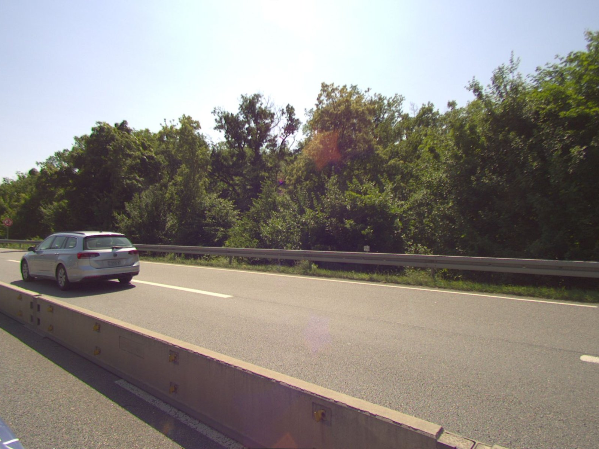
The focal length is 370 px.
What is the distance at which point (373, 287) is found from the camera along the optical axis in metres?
9.43

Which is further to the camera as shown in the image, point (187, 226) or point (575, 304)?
point (187, 226)

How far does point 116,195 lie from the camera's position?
101ft

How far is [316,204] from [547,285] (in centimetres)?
953

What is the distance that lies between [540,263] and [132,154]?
3541 centimetres

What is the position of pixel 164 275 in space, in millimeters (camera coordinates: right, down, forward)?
(-2943, 1094, 7972)

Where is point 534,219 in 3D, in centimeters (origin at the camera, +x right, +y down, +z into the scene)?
(632, -12, 1049)

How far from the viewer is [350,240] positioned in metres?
15.2

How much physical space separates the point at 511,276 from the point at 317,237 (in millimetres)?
7066

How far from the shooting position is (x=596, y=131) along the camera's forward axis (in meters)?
9.55

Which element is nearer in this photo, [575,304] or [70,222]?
[575,304]

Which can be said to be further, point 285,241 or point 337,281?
point 285,241

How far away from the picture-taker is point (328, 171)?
17687 millimetres

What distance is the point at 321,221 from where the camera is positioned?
14.9 m

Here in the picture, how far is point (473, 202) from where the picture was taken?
11.0 meters

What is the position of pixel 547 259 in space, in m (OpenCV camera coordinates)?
(5.26, 0.73, 8.30)

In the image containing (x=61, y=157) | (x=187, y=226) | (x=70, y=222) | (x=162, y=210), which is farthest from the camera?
(x=61, y=157)

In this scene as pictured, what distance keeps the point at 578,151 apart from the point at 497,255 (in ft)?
10.0

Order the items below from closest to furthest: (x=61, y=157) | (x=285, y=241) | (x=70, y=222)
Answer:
(x=285, y=241), (x=70, y=222), (x=61, y=157)

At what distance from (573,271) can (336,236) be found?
8391mm

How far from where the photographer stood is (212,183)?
112 ft

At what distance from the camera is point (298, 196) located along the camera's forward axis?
16406mm

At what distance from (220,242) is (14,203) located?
48.4m
